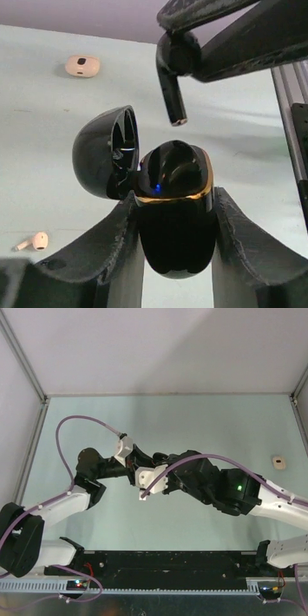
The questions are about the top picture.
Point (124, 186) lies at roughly 13.4 centimetres from the camera.
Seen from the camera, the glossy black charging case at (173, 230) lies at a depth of 11.5 centimetres.
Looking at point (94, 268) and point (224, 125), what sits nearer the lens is point (94, 268).
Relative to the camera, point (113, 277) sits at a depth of 7.6 centimetres.
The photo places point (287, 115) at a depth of 58.0 centimetres.
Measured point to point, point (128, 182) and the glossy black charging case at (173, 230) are 2.7 centimetres apart.
